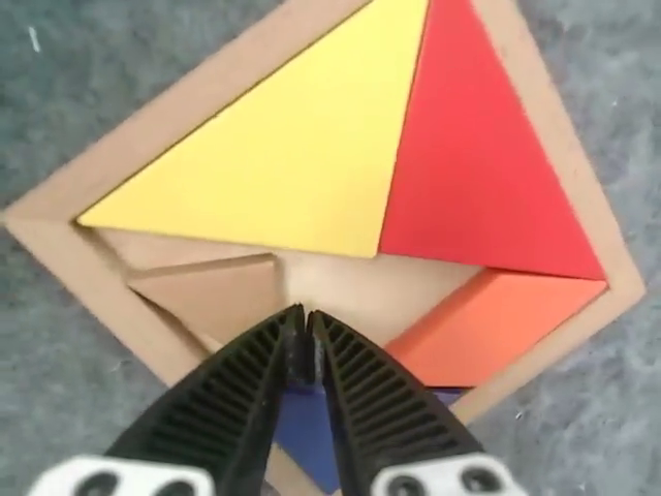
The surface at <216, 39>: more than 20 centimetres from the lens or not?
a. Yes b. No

b. No

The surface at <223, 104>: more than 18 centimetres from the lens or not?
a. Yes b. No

b. No

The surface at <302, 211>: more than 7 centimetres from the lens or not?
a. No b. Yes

b. Yes

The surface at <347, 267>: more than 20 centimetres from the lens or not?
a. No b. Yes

a. No

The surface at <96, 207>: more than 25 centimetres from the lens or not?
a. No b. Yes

a. No

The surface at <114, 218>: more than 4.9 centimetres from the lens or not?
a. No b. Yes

b. Yes

